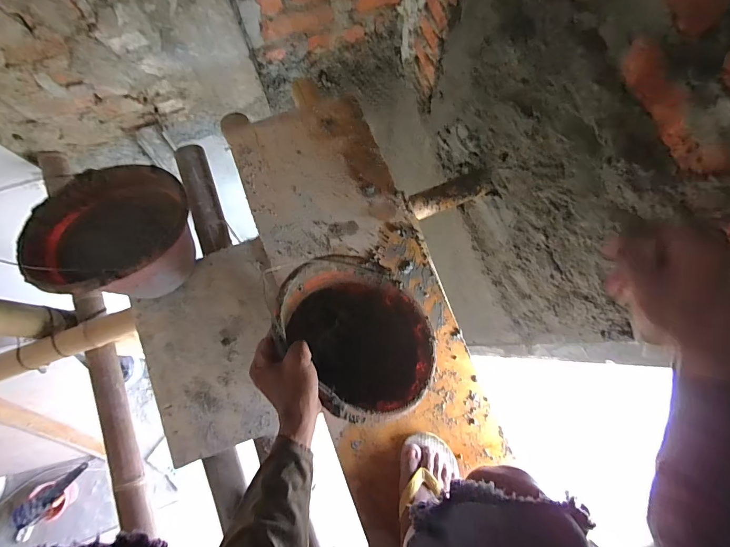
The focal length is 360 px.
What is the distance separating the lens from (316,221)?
2.419 ft

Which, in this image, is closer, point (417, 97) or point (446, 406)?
point (446, 406)

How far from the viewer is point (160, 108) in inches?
36.73

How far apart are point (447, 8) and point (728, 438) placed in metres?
0.834

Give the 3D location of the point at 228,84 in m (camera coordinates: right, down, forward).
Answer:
(-0.348, -0.482, 0.913)

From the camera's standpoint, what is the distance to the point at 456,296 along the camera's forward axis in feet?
4.310

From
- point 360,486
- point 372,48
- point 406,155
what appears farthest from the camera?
point 406,155

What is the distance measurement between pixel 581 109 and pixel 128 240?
0.744 metres

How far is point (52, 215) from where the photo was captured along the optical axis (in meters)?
0.605

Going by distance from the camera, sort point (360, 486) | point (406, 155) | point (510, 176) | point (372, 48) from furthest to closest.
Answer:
point (406, 155)
point (372, 48)
point (510, 176)
point (360, 486)

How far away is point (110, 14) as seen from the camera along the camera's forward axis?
68.9cm

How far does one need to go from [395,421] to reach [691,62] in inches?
24.86

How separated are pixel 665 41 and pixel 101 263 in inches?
33.37

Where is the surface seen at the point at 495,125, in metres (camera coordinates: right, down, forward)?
(0.254, -0.288, 0.695)

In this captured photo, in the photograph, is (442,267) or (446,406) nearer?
(446,406)

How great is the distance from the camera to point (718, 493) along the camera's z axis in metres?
0.300

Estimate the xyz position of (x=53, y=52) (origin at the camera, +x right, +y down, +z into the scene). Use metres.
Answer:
(-0.614, -0.437, 0.708)

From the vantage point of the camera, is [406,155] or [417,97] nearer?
[417,97]

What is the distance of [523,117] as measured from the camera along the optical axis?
61.0 centimetres

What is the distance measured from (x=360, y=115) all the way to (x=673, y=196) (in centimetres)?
57.2

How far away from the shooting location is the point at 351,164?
763 millimetres

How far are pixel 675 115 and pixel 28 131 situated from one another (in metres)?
1.237

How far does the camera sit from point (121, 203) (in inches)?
24.64
